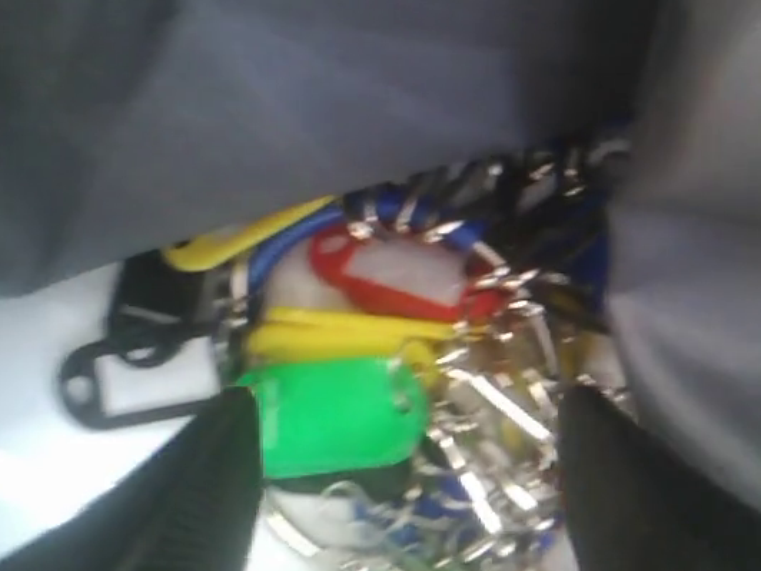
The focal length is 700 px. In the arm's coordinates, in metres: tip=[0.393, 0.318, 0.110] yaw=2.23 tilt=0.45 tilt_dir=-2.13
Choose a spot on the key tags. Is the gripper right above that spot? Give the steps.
Key tags: at (339, 414)
Spot straight below the gripper: (434, 416)
Error right in the picture ≈ -0.020 m
Error up in the picture ≈ 0.000 m
Picture right, in the arm's axes = (cos(yaw), sin(yaw)) = (cos(2.23), sin(2.23)) = (-0.612, 0.790)
Picture up, in the arm's axes = (-sin(yaw), cos(yaw)) = (-0.790, -0.612)
Move = error right * picture right + error up * picture up = -0.020 * (-0.612, 0.790) + 0.000 * (-0.790, -0.612) = (0.012, -0.016) m
Goal = tip + move = (0.393, 0.318) + (0.012, -0.016) = (0.405, 0.302) m
Distance to move = sqrt(0.012^2 + (-0.016)^2) = 0.02000 m
Lined up (within 0.02 m)? 0.02000 >= 0.02, so no
